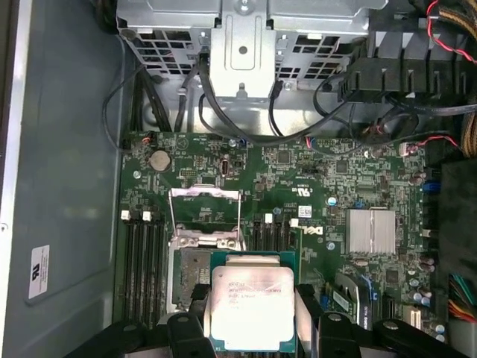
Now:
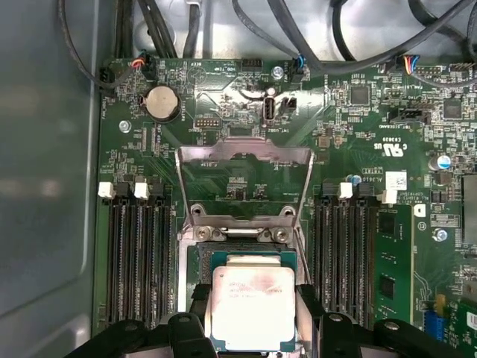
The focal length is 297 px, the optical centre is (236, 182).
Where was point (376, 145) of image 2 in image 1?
[293, 189]
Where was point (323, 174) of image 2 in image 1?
[258, 206]
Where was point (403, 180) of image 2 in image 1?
[309, 211]
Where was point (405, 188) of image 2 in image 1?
[310, 216]
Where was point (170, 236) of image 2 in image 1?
[163, 243]
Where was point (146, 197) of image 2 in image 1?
[149, 220]
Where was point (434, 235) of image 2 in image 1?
[327, 246]
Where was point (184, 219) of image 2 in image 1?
[172, 233]
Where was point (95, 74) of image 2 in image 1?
[119, 145]
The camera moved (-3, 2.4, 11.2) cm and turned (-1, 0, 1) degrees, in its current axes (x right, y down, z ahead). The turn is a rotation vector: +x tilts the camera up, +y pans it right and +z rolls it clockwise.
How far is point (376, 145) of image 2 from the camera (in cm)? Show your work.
In image 1: (293, 189)
Lens distortion: small
Without the rotation = (293, 189) rotated by (1, 0, -1) degrees = (293, 183)
Parallax in x = 293 − 376 = -83 px
Pixels from centre = 293 − 236 = 57 px
Depth = (focal length × move right − pixels from centre × move ahead) ÷ parallax = (297 × (-3) − 57 × 11.2) ÷ (-83) = (-891 − 638.4) ÷ (-83) = -1529.4 ÷ (-83) = 18.4 cm
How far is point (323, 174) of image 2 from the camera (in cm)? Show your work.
In image 1: (258, 206)
Lens distortion: small
Without the rotation = (258, 206) rotated by (1, 0, -1) degrees = (258, 200)
Parallax in x = 258 − 323 = -65 px
Pixels from centre = 258 − 236 = 22 px
Depth = (focal length × move right − pixels from centre × move ahead) ÷ parallax = (297 × (-3) − 22 × 11.2) ÷ (-65) = (-891 − 246.4) ÷ (-65) = -1137.4 ÷ (-65) = 17.5 cm
